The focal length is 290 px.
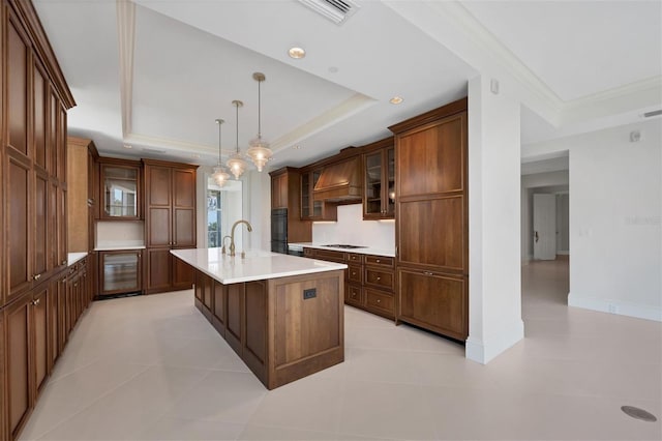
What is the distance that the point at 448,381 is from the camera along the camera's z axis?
2.32 m

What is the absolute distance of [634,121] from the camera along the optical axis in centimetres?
370

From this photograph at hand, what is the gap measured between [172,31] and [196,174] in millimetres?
4052

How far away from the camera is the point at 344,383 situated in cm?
230

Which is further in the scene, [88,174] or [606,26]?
[88,174]

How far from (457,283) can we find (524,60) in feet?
7.44

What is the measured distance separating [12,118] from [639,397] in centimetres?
449

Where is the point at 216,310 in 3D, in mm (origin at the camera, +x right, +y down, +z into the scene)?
(-1371, 1073, 3475)

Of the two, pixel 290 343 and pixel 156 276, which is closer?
pixel 290 343

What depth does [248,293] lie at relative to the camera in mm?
2574

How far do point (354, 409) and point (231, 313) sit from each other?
163 cm

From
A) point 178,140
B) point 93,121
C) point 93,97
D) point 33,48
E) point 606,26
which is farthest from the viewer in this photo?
point 178,140

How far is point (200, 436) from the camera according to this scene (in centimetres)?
172

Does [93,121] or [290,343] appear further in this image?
[93,121]

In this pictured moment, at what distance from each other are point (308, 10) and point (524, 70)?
96.4 inches

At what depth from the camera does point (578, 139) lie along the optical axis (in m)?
4.30

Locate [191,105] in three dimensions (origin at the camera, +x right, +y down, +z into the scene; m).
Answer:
(-1.73, -1.44, 3.61)

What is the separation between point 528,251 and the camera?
9625 mm

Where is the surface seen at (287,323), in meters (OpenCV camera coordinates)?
(-0.35, 0.83, 2.33)

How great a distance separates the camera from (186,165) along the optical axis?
5680 mm

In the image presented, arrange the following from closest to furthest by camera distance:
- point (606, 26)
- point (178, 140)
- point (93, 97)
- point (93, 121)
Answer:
point (606, 26) < point (93, 97) < point (93, 121) < point (178, 140)

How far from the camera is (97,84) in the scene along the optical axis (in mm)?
2779

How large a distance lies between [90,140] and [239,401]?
4.33 metres
